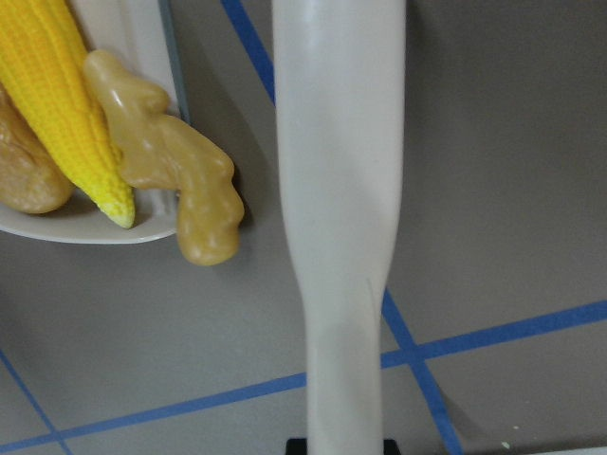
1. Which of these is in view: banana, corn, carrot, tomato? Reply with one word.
Corn
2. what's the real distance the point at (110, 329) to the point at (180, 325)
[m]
0.073 metres
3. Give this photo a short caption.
Toy food on a white dish
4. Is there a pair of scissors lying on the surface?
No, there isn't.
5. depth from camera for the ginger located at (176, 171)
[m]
Depth: 0.239 metres.
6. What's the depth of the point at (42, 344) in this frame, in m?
Depth: 0.396 metres.
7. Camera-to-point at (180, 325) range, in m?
0.320 metres or so.
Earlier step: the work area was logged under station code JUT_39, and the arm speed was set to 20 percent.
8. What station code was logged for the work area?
The station code logged was JUT_39.
